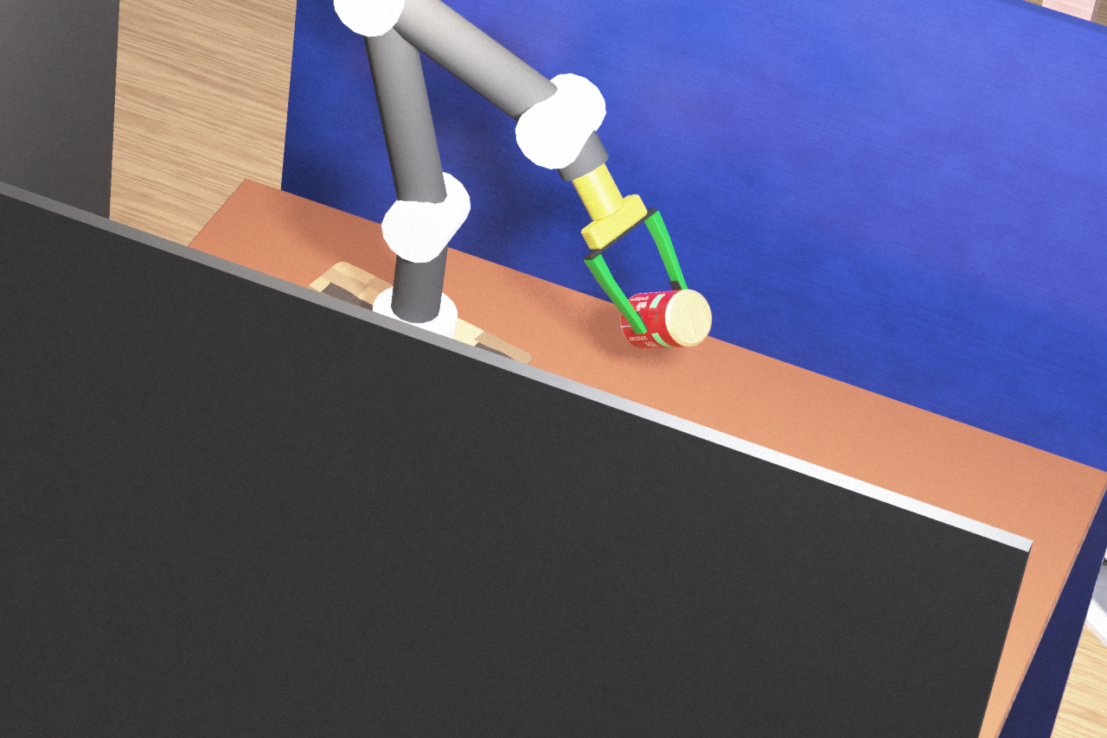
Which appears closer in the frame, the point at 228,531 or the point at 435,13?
the point at 228,531

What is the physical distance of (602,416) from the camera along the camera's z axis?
12.213 feet

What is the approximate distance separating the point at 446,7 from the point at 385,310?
476mm

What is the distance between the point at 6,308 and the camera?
3973mm

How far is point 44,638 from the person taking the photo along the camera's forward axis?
14.006 ft

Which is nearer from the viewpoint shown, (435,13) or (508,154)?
(435,13)

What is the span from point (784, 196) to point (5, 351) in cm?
123.9

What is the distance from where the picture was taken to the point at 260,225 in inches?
189.92

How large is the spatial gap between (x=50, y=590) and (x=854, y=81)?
1.276m

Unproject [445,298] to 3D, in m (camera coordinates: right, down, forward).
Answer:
(-0.146, -0.096, 4.688)

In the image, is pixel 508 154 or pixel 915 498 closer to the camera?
pixel 915 498

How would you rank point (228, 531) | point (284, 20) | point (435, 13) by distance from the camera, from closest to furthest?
point (228, 531), point (435, 13), point (284, 20)

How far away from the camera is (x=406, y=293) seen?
461.0cm

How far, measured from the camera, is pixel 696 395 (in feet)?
15.246

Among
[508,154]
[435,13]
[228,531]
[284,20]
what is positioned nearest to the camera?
[228,531]

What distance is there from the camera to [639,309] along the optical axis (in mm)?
4496

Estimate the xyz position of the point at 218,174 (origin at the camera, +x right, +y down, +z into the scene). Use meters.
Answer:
(-0.625, -0.364, 6.438)

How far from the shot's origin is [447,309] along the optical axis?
4.669 meters

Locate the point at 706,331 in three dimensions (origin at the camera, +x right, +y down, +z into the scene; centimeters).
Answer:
(19.8, -4.9, 447.4)

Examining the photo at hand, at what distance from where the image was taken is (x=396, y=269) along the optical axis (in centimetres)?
461.1

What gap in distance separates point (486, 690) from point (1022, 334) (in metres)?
1.105

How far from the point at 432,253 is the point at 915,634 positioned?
107.0cm

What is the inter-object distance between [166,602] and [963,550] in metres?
1.036
